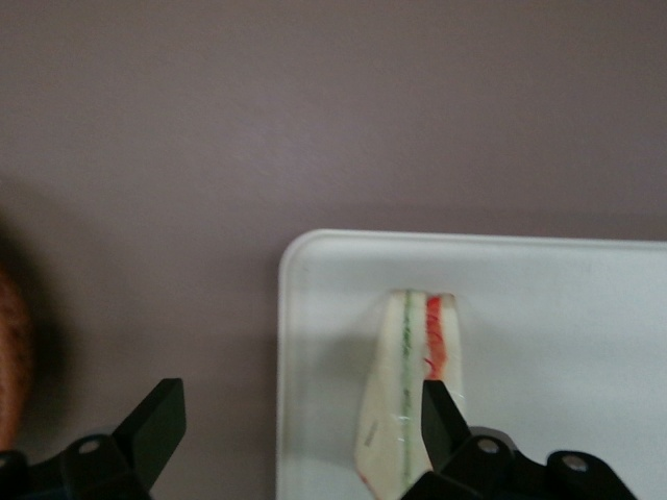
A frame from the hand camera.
Give the horizontal offset in the image from the fingertips to the tray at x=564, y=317.
=> Right 18.7 cm.
Measured only along the gripper's pointing direction, how far away from the fingertips is the tray?
=> 14.2 cm.
